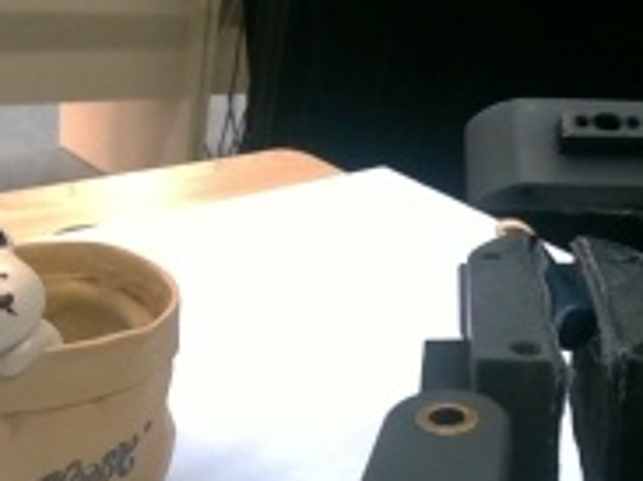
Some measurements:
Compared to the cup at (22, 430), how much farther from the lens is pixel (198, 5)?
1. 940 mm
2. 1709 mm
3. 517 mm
2. 1709 mm
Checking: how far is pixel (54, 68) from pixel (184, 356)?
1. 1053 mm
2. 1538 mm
2. 1538 mm
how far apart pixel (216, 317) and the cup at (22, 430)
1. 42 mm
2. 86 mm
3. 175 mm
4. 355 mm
3. 175 mm
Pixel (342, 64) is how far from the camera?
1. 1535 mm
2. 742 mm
1. 1535 mm
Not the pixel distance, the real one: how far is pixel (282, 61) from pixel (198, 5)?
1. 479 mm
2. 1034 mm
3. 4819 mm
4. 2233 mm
1. 479 mm
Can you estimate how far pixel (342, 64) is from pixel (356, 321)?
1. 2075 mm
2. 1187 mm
2. 1187 mm
